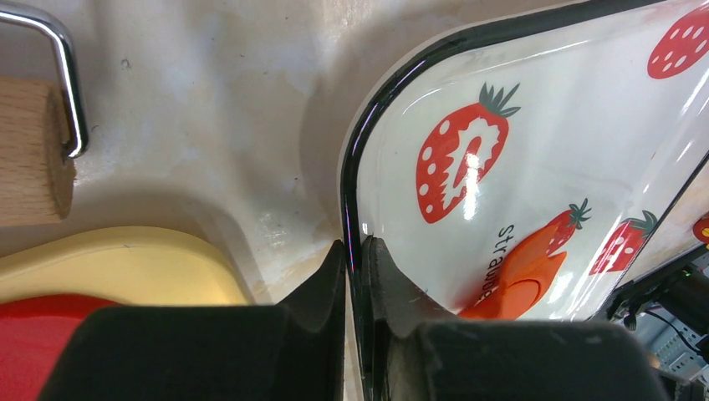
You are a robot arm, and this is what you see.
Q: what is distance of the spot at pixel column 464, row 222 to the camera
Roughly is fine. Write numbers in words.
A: One hundred eighty-six millimetres
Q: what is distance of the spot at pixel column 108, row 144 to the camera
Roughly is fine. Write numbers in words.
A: Ninety-seven millimetres
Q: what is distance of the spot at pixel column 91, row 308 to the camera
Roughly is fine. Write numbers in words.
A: One hundred eighteen millimetres
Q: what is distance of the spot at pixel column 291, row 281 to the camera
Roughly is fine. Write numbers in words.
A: One hundred sixty-two millimetres
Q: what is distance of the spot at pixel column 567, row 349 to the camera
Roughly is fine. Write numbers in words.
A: Thirty-three millimetres
